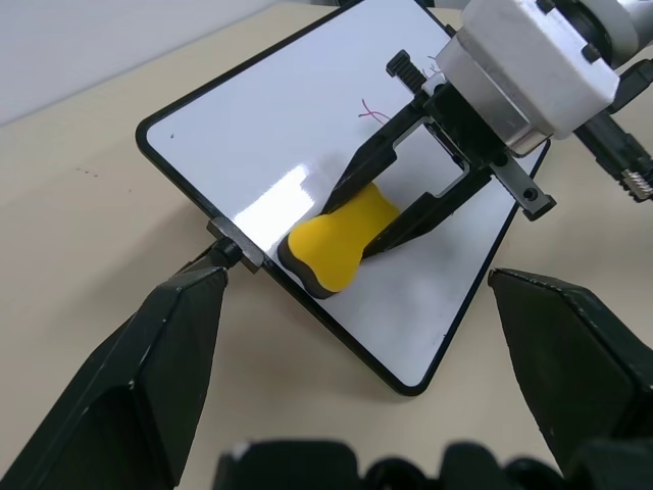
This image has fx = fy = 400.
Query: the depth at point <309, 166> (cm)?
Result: 21.4 centimeters
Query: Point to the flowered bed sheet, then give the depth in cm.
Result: I can't spot any flowered bed sheet.
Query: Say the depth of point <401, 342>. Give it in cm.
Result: 20.5 centimeters
